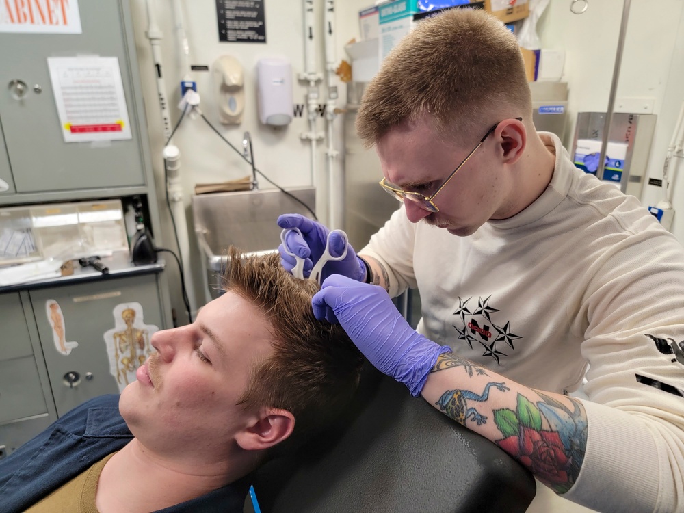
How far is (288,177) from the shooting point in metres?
2.86

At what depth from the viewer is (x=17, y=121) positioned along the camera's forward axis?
6.05ft

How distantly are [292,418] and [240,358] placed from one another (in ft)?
0.58

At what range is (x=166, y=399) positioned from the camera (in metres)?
0.96

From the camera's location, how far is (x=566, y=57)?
7.63 ft

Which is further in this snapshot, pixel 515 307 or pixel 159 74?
pixel 159 74

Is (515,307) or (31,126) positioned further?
(31,126)

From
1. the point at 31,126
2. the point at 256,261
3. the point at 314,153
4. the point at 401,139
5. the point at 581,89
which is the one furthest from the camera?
the point at 314,153

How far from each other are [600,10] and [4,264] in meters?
3.09

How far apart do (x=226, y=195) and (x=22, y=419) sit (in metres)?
1.55

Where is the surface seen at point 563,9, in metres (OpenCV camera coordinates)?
(1.19, -1.33, 2.32)

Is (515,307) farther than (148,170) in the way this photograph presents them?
No

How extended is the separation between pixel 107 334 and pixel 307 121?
172 cm

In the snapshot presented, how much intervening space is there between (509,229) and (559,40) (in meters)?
1.84

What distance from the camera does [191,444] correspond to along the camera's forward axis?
968 millimetres

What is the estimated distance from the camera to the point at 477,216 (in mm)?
998

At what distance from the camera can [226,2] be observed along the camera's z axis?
7.89 feet

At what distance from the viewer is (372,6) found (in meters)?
2.50

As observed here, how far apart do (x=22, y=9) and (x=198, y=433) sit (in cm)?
187

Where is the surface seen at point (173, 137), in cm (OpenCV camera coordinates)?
(-99, -70, 253)

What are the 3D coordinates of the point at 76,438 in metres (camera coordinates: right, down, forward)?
(-0.70, 0.48, 1.13)

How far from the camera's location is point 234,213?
8.86 feet

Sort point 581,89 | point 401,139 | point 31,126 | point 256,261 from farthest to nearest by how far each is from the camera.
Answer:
point 581,89, point 31,126, point 256,261, point 401,139
